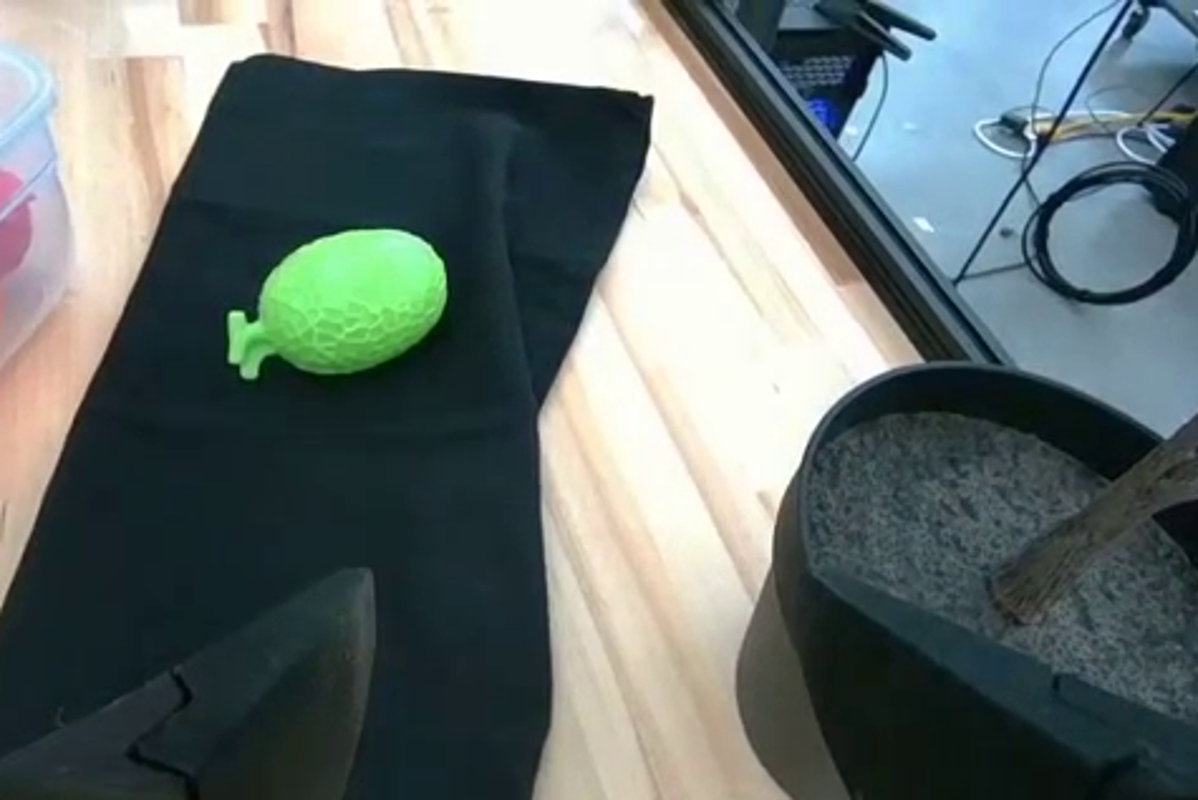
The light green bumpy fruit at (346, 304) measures 7 cm across.
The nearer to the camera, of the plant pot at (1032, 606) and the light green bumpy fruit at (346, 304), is the plant pot.
